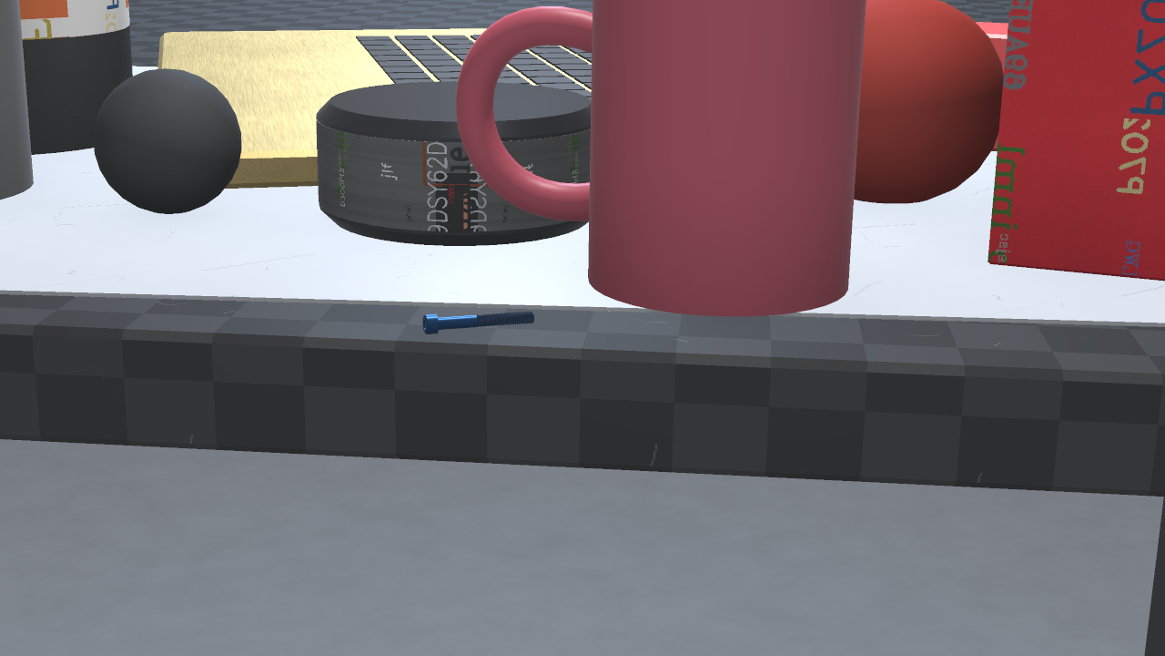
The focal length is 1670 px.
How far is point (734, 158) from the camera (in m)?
0.393
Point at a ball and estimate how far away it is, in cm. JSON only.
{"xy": [167, 141], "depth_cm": 47.7}
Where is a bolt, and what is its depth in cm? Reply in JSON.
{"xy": [474, 321], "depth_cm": 39.1}
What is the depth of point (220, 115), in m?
0.488
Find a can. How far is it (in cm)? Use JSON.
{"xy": [428, 170], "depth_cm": 45.9}
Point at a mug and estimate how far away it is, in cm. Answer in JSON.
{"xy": [696, 147], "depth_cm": 39.4}
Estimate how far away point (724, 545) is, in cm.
198.6
